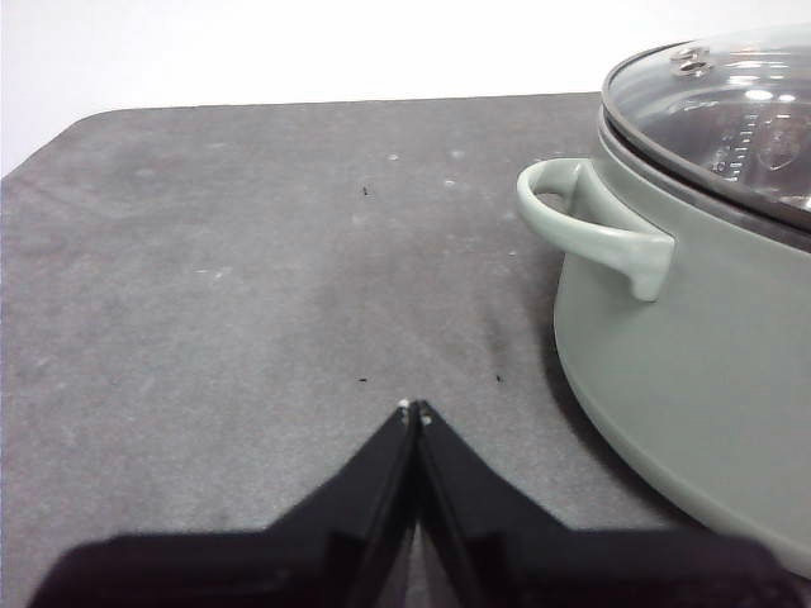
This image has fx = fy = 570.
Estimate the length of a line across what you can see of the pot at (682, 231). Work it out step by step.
Physical size ≈ 19.6 cm
Edge pixels: (664, 47), (664, 494)
Apparent size = 494 - 47 = 447 px
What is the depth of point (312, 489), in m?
0.252
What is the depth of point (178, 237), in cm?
44.3
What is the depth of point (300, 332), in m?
0.344
